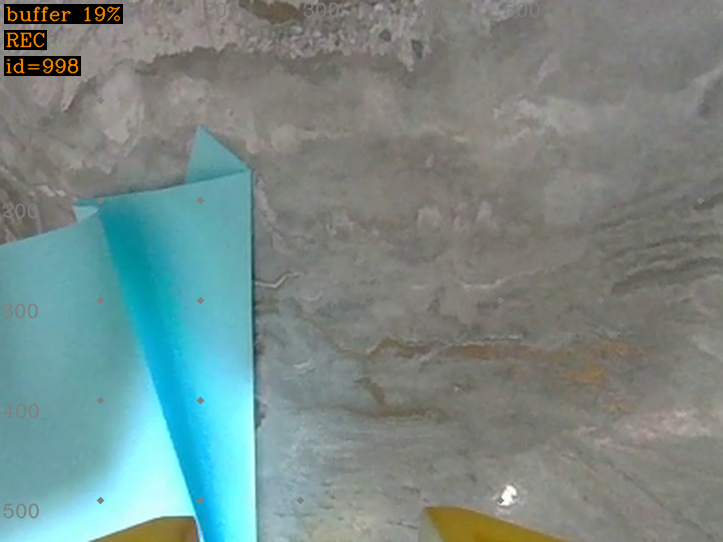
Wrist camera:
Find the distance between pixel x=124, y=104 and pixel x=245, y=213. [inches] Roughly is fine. approximately 2 inches
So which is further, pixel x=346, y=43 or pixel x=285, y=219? pixel x=285, y=219
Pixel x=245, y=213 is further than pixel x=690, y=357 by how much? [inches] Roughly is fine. approximately 2 inches
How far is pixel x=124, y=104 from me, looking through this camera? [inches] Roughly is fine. approximately 7 inches
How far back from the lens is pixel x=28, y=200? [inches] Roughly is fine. approximately 9 inches
